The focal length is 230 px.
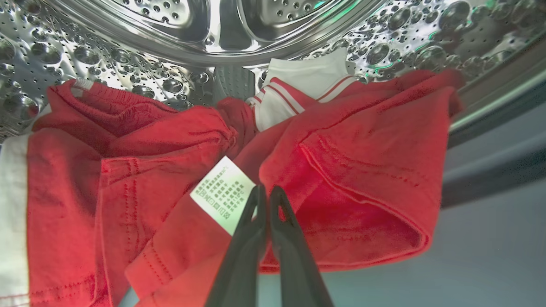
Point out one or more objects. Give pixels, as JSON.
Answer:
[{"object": "steel drum", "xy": [106, 59]}, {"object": "clothes", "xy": [153, 174]}, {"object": "white tag", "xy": [222, 192]}]

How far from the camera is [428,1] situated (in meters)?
0.23

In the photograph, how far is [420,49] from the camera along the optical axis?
24.7cm

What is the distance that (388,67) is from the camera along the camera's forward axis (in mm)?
270

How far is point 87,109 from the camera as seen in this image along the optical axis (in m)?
0.22

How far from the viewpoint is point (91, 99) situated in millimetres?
232

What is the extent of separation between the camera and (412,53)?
0.836 ft
